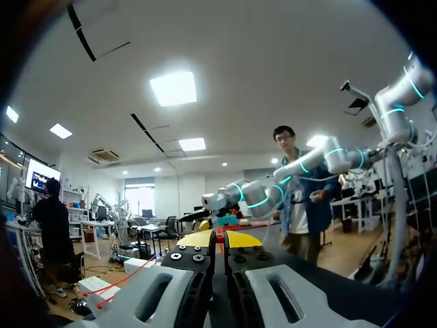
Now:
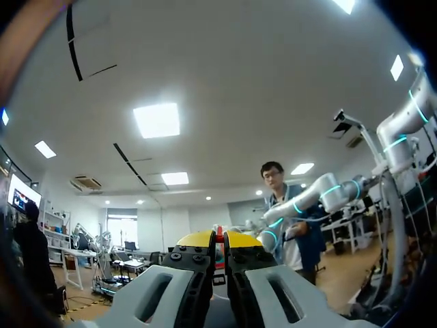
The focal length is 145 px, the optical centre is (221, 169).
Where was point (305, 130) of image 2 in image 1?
[320, 101]
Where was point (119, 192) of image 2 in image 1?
[136, 161]
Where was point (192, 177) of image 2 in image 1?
[209, 143]
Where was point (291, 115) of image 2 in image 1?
[306, 85]
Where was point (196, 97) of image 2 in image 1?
[212, 65]
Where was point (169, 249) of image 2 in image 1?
[184, 215]
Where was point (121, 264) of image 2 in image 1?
[139, 228]
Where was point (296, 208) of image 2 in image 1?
[303, 167]
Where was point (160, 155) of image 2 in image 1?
[177, 122]
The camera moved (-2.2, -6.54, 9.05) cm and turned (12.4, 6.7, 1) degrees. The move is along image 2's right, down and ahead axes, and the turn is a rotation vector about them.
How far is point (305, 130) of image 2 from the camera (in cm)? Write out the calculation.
Same point in image 1: (320, 101)
Lens distortion: too large to triangulate
Depth ≈ 236.6 cm
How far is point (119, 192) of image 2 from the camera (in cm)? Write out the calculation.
Same point in image 1: (136, 161)
Lens distortion: too large to triangulate
Depth ≈ 351.1 cm
